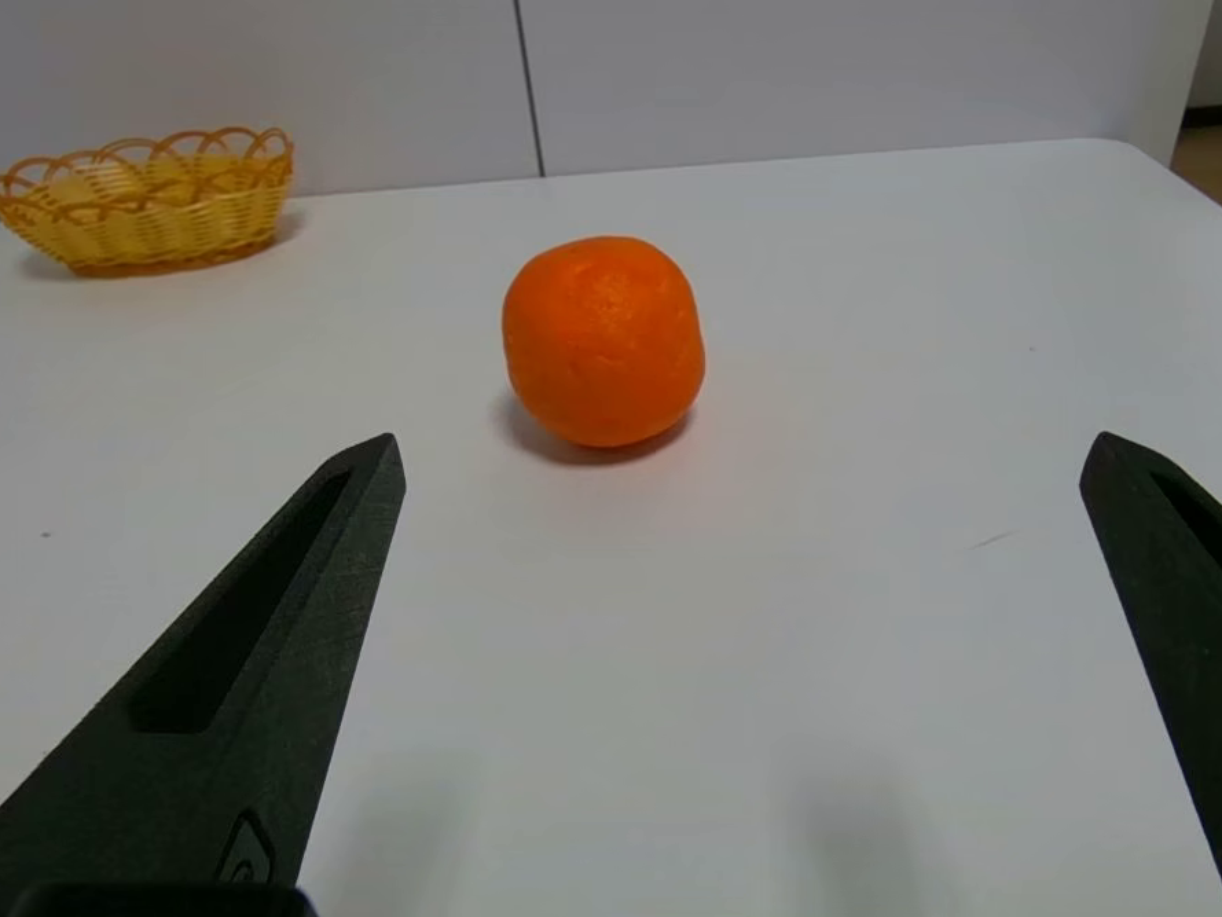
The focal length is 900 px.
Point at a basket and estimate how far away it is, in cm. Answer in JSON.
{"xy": [139, 208], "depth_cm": 49.9}
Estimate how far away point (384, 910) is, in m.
0.208
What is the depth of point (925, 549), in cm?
29.3
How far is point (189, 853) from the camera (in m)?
0.067
